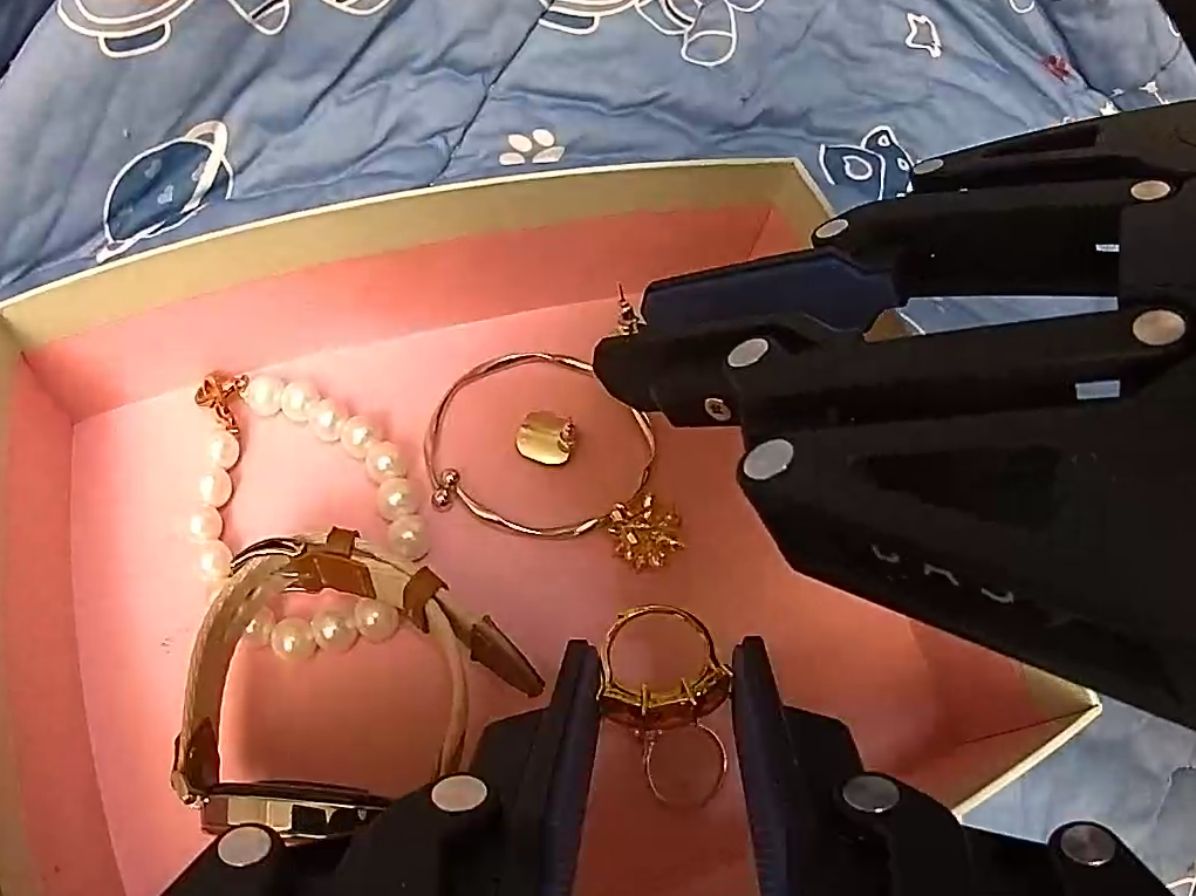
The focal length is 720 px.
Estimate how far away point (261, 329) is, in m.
0.15
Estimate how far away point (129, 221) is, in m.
0.16
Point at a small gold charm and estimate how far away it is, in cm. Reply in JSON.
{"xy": [642, 527], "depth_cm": 16.5}
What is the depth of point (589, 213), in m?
0.16
